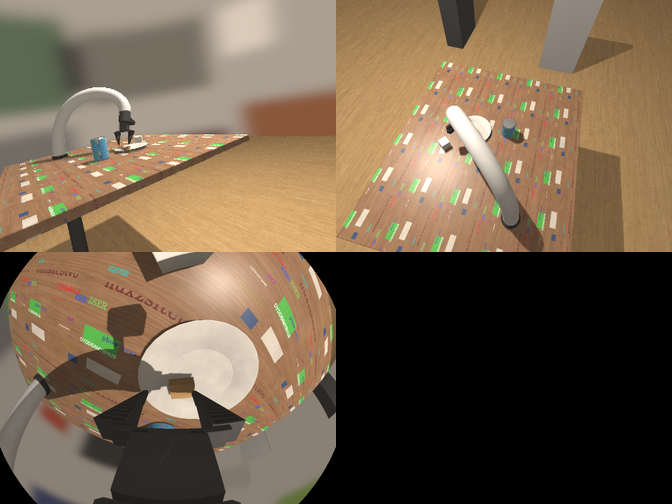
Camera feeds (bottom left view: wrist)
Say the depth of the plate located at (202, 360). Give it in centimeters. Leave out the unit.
14.9
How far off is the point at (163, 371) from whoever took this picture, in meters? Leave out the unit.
0.162
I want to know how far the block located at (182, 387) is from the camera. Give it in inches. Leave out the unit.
6.4
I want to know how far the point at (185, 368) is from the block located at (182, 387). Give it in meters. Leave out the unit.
0.028
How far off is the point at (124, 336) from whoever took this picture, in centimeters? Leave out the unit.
13.6
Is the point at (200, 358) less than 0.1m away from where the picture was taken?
No.
